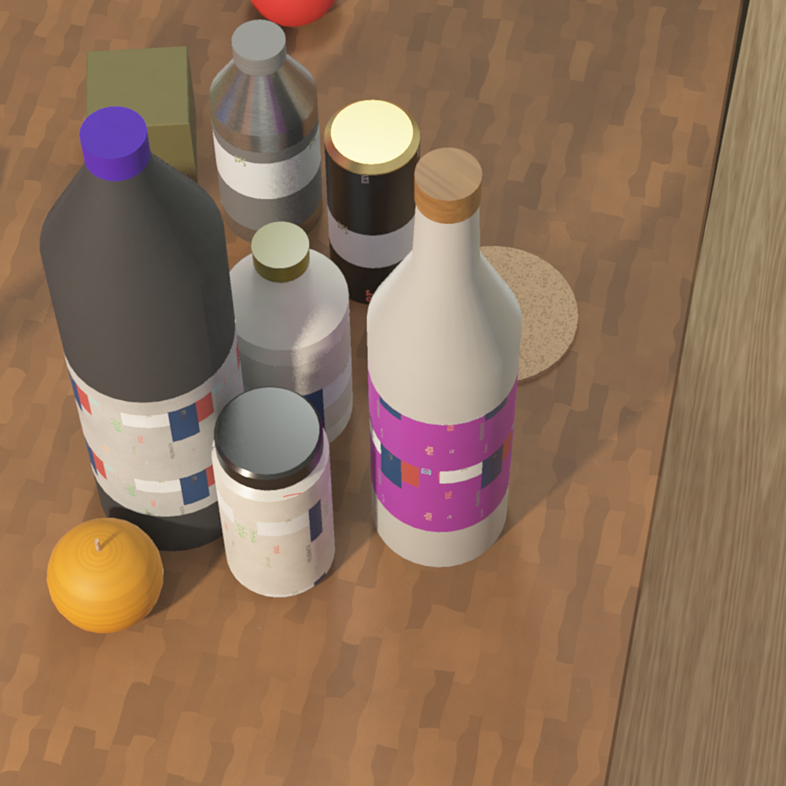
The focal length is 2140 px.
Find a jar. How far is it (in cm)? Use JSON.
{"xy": [274, 490], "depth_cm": 107.9}
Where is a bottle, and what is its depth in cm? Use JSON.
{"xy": [295, 322], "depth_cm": 112.9}
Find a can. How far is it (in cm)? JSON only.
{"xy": [370, 192], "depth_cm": 118.2}
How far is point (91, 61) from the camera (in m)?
1.30
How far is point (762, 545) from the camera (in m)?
2.23
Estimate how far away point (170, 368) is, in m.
1.04
